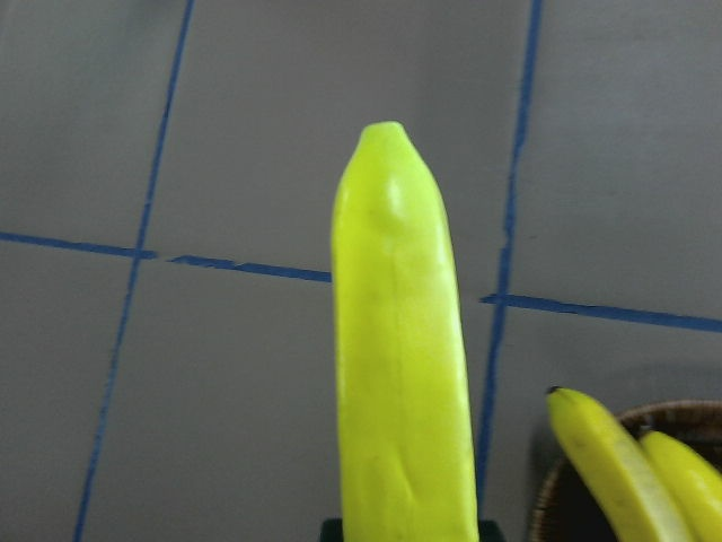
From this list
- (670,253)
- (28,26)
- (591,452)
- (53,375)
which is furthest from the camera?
(28,26)

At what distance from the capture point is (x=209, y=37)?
23.70 inches

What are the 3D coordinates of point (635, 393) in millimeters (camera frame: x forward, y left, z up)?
(400, -210, -95)

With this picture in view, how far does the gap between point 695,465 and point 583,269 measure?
168 millimetres

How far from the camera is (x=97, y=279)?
602 mm

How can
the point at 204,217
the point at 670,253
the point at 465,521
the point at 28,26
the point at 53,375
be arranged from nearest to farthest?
the point at 465,521 < the point at 670,253 < the point at 204,217 < the point at 53,375 < the point at 28,26

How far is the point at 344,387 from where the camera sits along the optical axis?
0.389 feet

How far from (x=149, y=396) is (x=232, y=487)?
5.31 inches

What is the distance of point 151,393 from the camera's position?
1.810 ft

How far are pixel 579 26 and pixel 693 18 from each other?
8.8 centimetres

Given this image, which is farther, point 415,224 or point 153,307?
point 153,307

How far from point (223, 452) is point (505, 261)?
32.5 cm

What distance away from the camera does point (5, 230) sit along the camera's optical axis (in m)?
0.67

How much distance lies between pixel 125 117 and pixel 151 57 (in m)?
0.08

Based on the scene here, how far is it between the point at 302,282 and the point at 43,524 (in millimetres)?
404

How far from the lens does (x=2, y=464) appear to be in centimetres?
60.8

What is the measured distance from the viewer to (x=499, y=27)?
0.48m

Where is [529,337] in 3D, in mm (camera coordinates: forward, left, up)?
(432, -139, -56)

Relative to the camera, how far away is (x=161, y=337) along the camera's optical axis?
55.8 cm

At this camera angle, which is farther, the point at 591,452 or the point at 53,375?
the point at 53,375

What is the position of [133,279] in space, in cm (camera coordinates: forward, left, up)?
(58.4, 25.6, -1.2)

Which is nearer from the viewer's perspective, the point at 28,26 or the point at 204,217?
the point at 204,217

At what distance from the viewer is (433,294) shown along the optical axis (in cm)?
11.7
